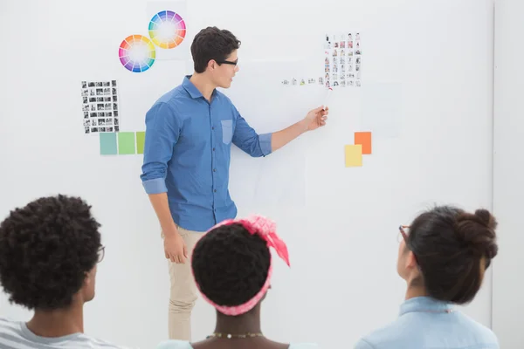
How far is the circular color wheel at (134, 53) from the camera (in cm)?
256.1
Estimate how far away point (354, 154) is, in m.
2.631
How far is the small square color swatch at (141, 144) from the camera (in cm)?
260.5
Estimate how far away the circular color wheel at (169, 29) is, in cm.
254.7
